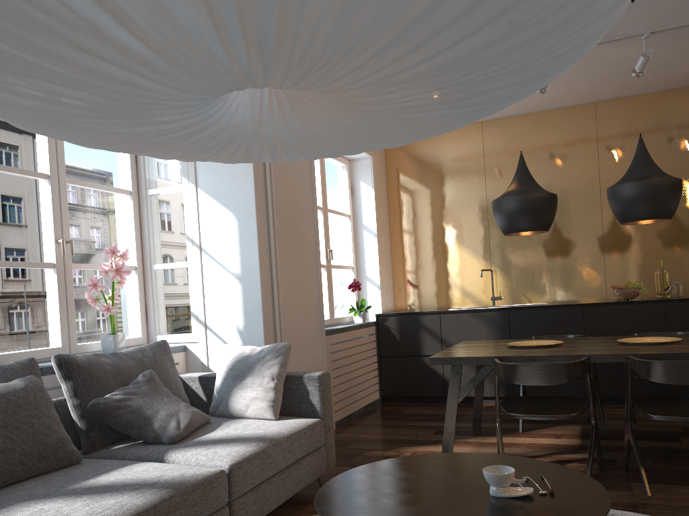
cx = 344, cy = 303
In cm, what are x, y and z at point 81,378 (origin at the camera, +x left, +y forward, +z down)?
(127, 288, 37)

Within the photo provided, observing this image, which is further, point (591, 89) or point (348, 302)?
point (348, 302)

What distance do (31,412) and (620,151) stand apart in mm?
5379

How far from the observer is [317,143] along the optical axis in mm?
1447

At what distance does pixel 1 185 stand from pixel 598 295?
50296 mm

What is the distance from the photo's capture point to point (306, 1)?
0.79 m

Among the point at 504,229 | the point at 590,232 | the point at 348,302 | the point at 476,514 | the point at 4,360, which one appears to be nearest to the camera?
the point at 476,514

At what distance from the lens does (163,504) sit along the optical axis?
6.81ft

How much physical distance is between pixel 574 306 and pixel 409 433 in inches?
75.2

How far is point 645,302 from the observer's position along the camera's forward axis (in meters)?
4.98

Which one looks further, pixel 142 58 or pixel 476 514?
pixel 476 514

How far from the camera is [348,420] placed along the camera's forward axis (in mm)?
5176

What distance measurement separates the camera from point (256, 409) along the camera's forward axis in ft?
10.5

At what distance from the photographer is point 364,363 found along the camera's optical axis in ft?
18.2

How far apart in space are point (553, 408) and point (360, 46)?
2.74 m

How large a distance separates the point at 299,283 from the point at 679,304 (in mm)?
3117

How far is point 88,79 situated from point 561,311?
485 centimetres

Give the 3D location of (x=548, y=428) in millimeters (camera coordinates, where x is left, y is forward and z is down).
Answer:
(-1513, 4408, 937)

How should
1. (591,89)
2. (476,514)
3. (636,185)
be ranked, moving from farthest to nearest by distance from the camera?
(591,89) > (636,185) > (476,514)

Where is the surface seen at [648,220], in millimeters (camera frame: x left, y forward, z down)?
(-1911, 3734, -519)

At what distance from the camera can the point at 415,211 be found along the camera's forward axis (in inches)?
252

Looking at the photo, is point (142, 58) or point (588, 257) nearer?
point (142, 58)

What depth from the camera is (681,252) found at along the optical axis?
5.46 metres
